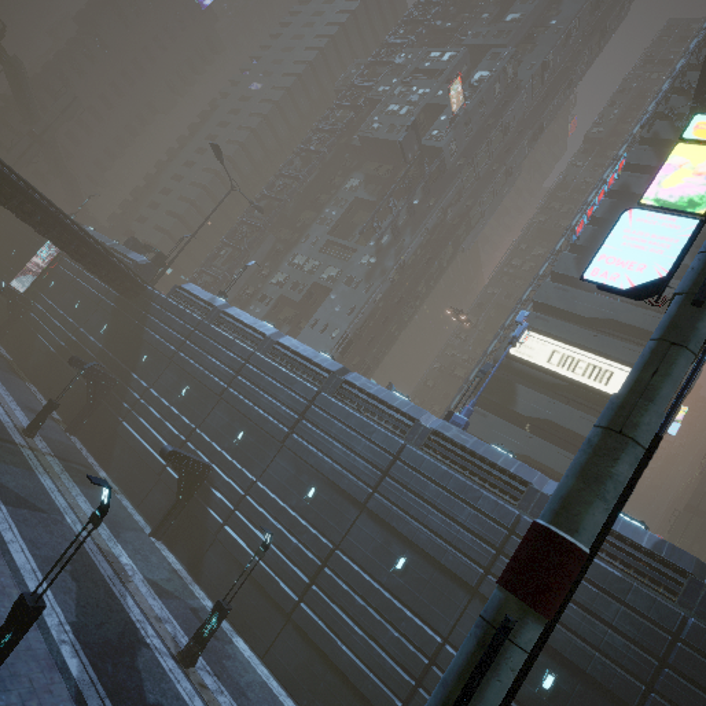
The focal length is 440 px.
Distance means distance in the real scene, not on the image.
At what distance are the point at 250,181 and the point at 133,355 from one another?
164ft

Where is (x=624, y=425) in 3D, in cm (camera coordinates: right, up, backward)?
(410, -112, -671)

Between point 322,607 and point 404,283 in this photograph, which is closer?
point 322,607

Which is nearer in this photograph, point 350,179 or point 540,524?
point 540,524

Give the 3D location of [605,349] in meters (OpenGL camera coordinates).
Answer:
(17.86, 0.12, -31.88)

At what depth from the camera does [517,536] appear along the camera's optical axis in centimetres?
1784

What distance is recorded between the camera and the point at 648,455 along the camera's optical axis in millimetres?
7289

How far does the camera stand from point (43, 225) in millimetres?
29176

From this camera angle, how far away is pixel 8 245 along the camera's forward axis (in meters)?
50.1

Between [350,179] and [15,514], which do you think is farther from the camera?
[350,179]

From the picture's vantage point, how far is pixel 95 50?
77391mm

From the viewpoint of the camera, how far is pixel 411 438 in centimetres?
2179

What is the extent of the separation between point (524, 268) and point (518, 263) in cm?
145

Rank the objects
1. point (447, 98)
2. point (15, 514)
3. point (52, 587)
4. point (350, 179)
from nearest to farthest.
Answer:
1. point (52, 587)
2. point (15, 514)
3. point (447, 98)
4. point (350, 179)

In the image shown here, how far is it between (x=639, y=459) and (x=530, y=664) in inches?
138

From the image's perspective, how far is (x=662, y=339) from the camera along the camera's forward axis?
7.20m

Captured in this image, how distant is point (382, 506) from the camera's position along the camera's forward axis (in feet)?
66.2

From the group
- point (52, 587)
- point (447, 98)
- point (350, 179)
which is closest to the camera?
point (52, 587)

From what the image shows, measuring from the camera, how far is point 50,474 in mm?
22246

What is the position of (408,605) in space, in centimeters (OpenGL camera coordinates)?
(234, -1071, -1792)

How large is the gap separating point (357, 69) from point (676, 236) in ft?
222

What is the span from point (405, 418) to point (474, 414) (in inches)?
475

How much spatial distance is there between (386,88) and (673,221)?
5680 cm
